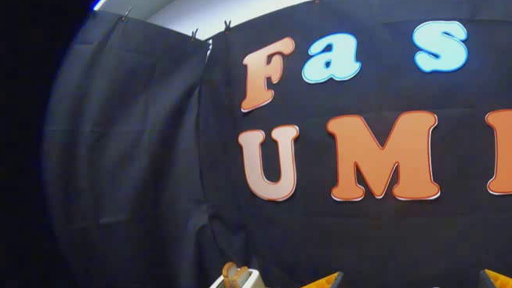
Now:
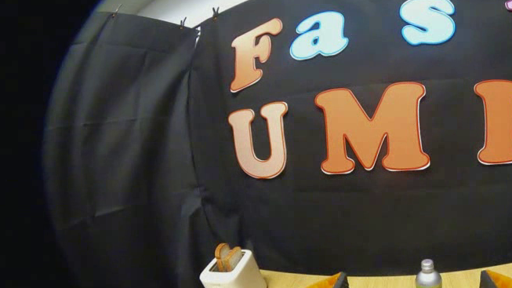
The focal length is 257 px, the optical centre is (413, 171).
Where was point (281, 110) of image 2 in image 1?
[292, 133]
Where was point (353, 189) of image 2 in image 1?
[363, 215]
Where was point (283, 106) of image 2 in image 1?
[294, 129]
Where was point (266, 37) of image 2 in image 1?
[278, 56]
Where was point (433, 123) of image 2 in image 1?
[445, 153]
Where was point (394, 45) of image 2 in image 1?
[407, 72]
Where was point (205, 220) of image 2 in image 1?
[211, 237]
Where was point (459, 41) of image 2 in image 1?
[472, 69]
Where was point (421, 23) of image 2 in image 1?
[434, 50]
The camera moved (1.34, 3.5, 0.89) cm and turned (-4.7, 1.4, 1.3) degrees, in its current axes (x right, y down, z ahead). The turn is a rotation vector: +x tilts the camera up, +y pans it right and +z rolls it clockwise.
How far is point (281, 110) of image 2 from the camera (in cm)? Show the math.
Same point in image 1: (292, 133)
Lens distortion: too large to triangulate
Depth by eye: about 79.7 cm
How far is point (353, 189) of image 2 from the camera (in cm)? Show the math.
Same point in image 1: (363, 215)
Lens distortion: too large to triangulate
Depth by eye: about 82.2 cm
